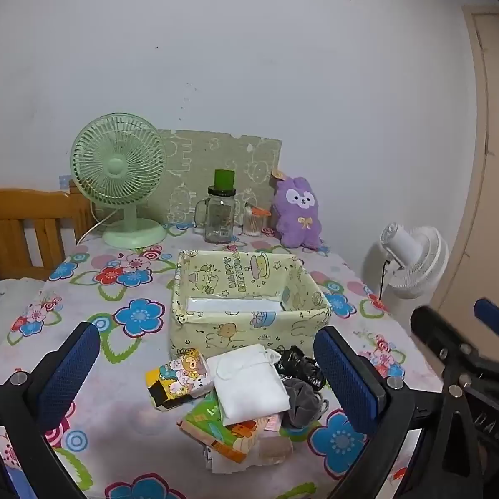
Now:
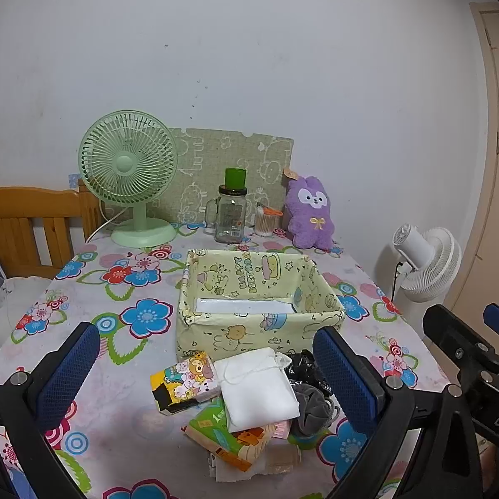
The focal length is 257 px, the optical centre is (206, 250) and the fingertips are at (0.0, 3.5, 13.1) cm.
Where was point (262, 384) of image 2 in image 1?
[253, 379]
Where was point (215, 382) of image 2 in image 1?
[208, 378]
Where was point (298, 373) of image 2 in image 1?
[288, 368]
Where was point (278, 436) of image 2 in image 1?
[270, 428]
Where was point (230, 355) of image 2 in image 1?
[221, 352]
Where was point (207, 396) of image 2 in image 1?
[201, 392]
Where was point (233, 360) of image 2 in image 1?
[225, 357]
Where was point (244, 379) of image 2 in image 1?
[235, 374]
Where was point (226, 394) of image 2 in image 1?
[219, 389]
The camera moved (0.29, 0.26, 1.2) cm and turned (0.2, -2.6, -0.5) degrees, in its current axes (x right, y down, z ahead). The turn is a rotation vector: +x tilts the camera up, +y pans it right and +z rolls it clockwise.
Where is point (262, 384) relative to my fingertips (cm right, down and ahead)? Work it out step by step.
Same point in image 1: (253, 379)
Lens distortion: too large to triangulate
Depth by eye ≈ 22.5 cm
Right of the camera ≈ 5.5 cm
Down from the camera ≈ 13.1 cm
From the fingertips = (right, down, depth) - fingertips = (5.5, 13.1, 22.5) - (0.0, 3.5, 13.1) = (5.5, 9.6, 9.4) cm
If I closed now, would that point be between the fingertips? no
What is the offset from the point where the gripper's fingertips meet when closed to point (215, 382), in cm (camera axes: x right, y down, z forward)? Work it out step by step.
Same point in image 1: (208, 378)
Lens distortion: too large to triangulate
Depth by eye ≈ 23.7 cm
Right of the camera ≈ 1.0 cm
Down from the camera ≈ 13.3 cm
From the fingertips = (right, down, depth) - fingertips = (1.0, 13.3, 23.7) - (0.0, 3.5, 13.1) = (1.0, 9.8, 10.6) cm
If I closed now, would that point be between the fingertips? no
